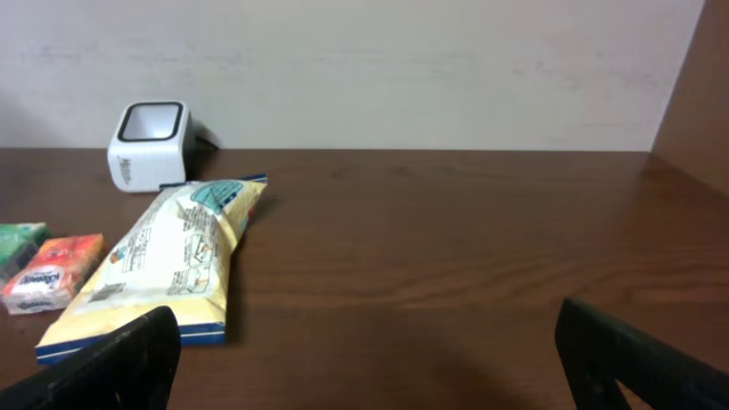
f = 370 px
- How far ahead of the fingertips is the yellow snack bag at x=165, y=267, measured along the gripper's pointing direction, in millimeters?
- 183 mm
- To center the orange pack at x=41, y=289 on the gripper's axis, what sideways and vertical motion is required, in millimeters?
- Left: 257 mm, down: 113 mm
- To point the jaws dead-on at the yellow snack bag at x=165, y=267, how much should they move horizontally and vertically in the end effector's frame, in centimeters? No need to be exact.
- Left: 16 cm, down: 10 cm
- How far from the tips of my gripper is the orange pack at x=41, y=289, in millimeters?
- 325 mm
